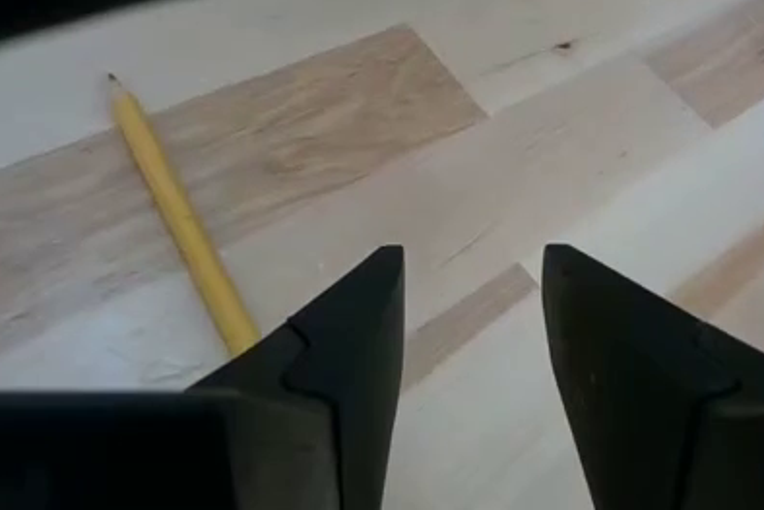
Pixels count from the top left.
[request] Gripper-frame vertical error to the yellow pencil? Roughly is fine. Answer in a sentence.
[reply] According to the wrist camera, the yellow pencil sits relative to the claw's center line at 0.02m down.
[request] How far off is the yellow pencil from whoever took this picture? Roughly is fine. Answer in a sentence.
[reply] The estimated depth of the yellow pencil from the camera is 0.15m.
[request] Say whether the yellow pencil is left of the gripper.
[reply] Yes.
